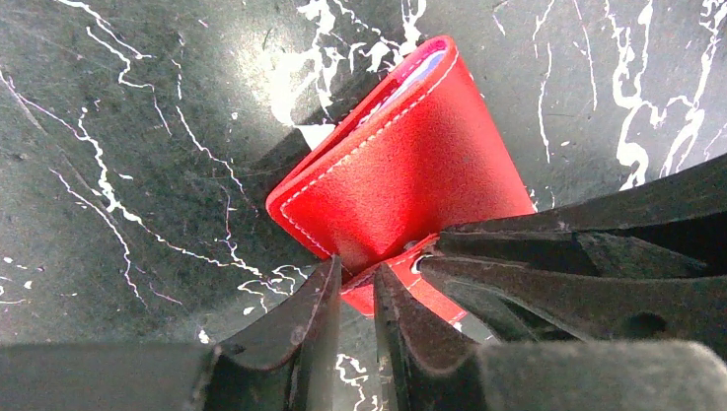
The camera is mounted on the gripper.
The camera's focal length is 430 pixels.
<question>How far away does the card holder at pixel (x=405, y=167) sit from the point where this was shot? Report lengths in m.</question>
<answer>0.133 meters</answer>
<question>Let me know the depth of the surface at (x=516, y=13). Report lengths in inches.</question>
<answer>5.7 inches</answer>
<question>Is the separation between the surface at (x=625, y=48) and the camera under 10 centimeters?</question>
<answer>no</answer>
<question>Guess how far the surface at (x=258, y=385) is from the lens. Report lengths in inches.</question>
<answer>1.7 inches</answer>
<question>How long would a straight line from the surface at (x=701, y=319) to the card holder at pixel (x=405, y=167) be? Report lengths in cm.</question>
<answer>8.3 centimeters</answer>
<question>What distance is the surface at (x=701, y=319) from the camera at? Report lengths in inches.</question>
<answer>2.7 inches</answer>
